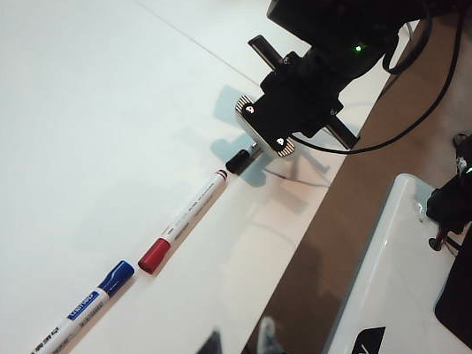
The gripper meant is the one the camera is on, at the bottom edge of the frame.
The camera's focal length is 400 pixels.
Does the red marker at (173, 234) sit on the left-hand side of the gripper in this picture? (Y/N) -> Y
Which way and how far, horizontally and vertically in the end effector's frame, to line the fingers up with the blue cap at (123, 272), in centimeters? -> 13.4 centimeters left, 16.3 centimeters down
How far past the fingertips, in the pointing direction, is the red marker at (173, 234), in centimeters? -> approx. 26.2 centimeters
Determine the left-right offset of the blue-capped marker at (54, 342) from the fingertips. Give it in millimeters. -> 167 millimeters left
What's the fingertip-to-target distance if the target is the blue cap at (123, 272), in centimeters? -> approx. 30.0 centimeters
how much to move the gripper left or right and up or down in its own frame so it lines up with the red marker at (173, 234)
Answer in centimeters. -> 10.0 centimeters left, 15.7 centimeters down
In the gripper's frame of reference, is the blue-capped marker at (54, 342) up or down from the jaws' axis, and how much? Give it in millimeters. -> 177 millimeters down
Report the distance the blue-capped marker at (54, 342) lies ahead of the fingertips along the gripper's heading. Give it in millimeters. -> approx. 148 millimeters
